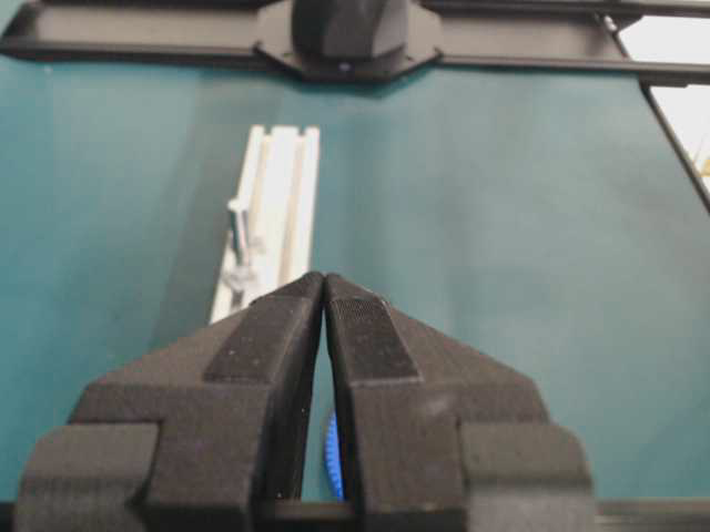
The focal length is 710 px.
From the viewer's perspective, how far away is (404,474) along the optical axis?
0.08 meters

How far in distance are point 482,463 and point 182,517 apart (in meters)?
0.03

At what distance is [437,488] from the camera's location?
0.246 ft

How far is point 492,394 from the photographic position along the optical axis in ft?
0.29

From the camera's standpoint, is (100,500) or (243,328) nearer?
(100,500)

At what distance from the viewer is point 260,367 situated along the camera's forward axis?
9.3 centimetres

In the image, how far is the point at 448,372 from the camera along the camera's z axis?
96 mm

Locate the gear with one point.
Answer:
(331, 458)

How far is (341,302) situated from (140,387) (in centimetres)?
5.6

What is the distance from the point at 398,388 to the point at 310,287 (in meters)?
0.06

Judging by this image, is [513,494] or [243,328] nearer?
[513,494]

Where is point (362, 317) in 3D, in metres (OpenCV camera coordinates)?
(0.004, 0.010, 0.125)

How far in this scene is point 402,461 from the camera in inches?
3.09

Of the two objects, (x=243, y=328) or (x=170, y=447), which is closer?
(x=170, y=447)

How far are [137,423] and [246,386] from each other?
0.01 m

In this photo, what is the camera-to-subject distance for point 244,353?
0.327ft

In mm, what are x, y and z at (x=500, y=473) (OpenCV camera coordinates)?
(17, 22, 74)

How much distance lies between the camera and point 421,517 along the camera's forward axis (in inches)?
2.89
